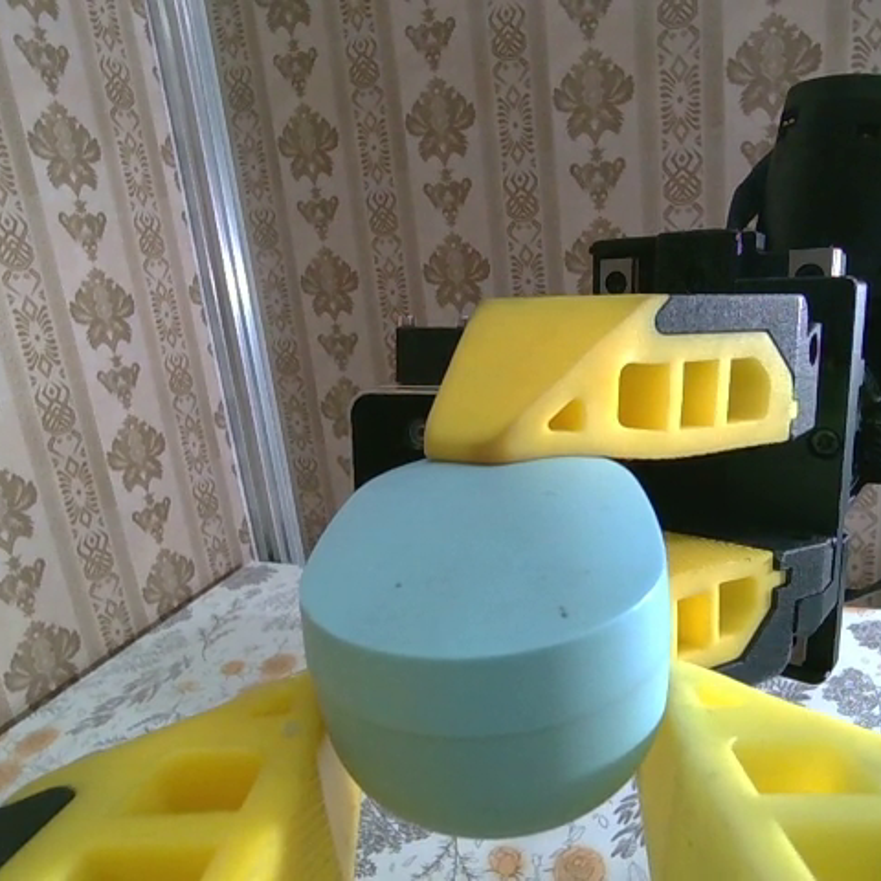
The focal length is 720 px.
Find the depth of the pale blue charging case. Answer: 6.7 cm
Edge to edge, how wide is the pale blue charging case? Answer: 3.6 cm
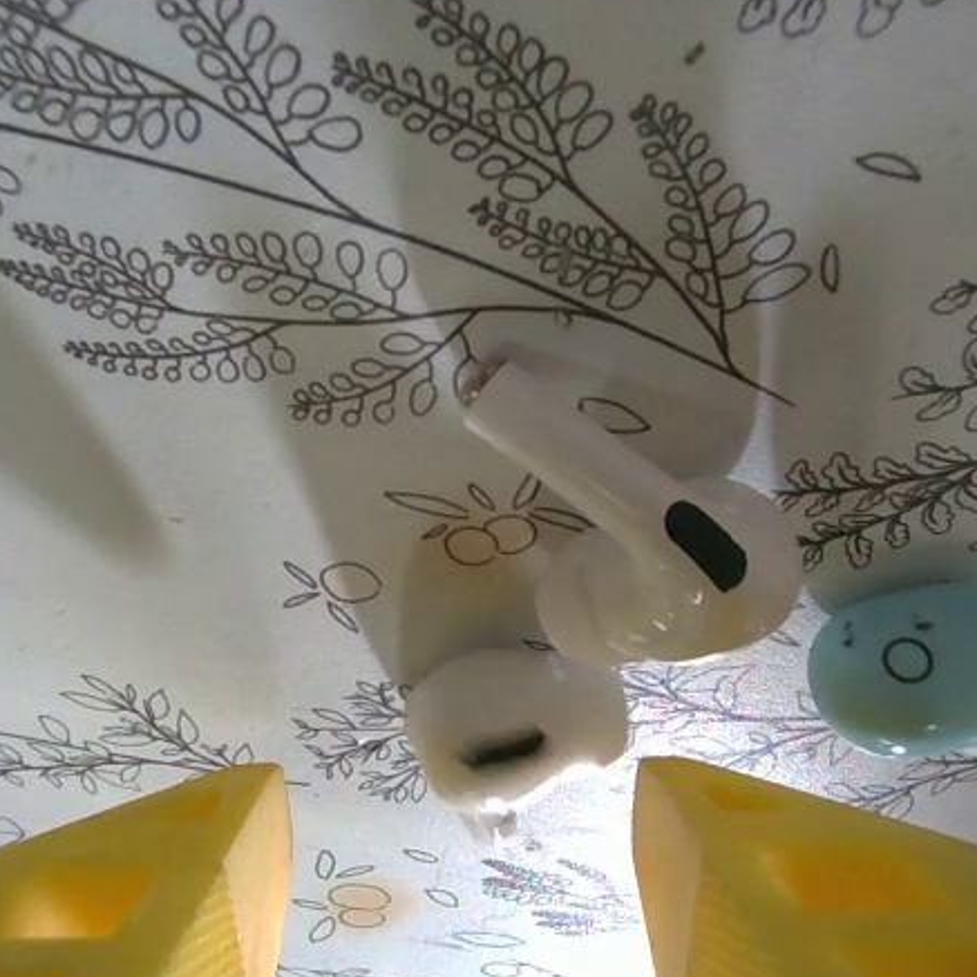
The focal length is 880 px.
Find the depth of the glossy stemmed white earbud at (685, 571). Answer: 6.4 cm
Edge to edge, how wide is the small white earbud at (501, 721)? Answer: 1.5 cm
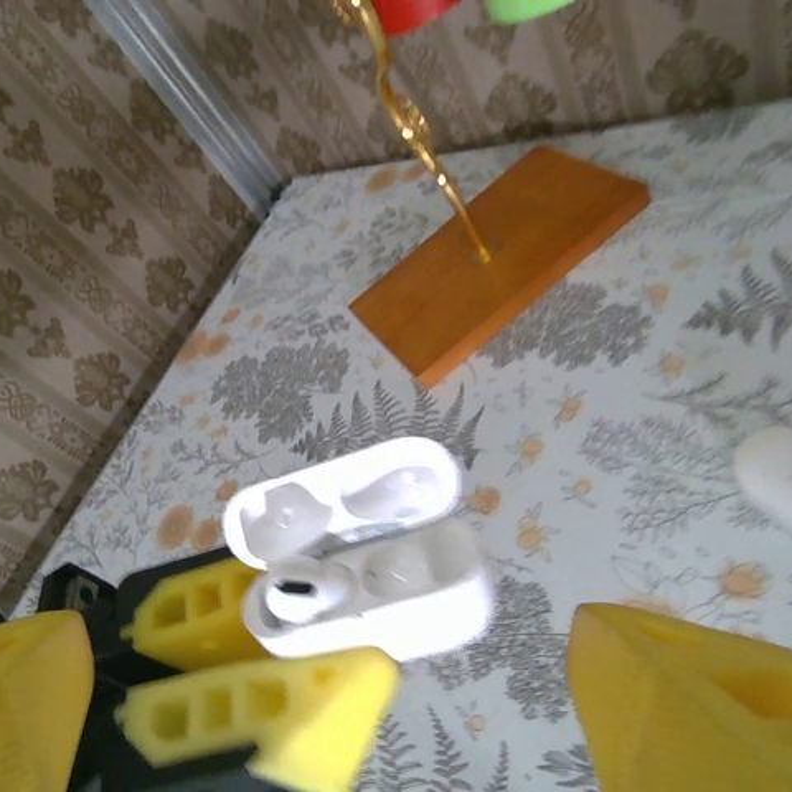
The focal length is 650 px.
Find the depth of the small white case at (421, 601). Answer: 14.5 cm
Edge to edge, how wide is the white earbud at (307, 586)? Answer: 1.8 cm
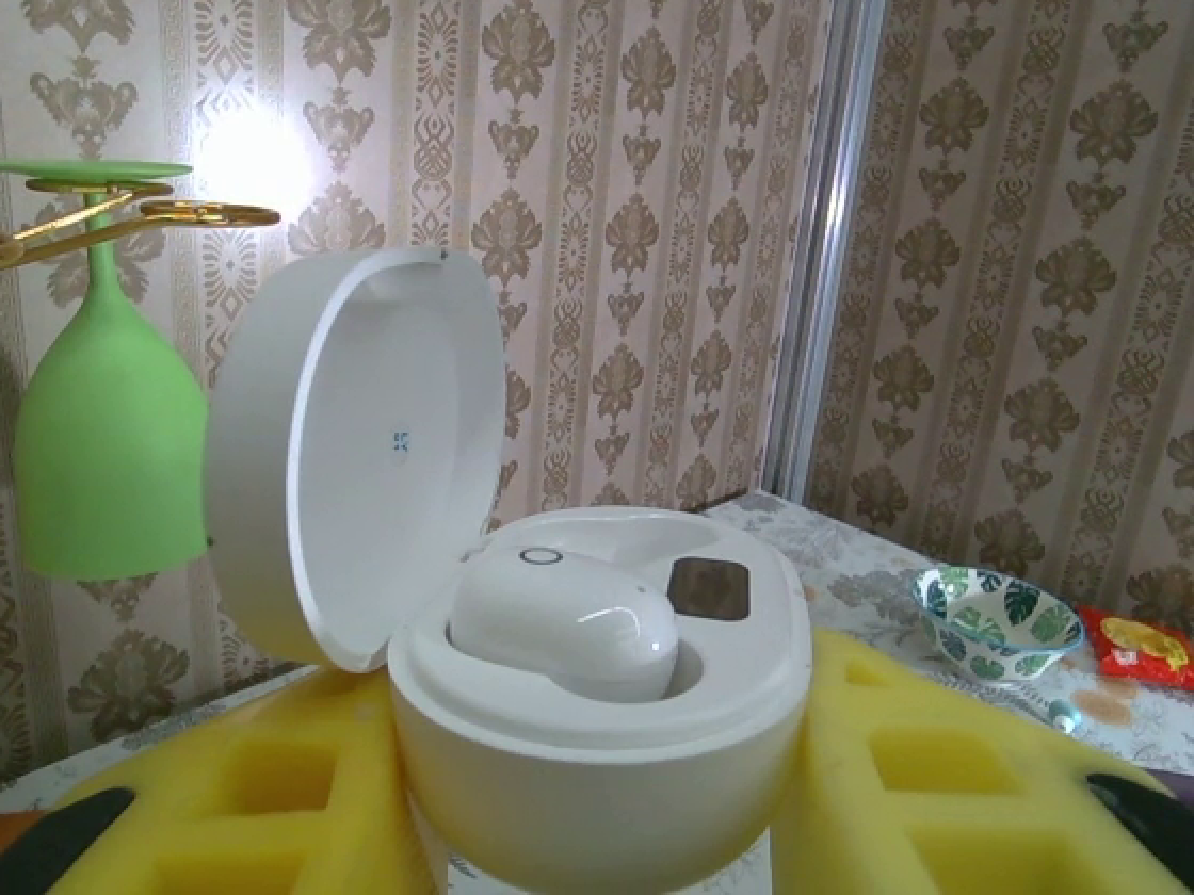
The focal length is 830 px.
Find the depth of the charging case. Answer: 8.6 cm
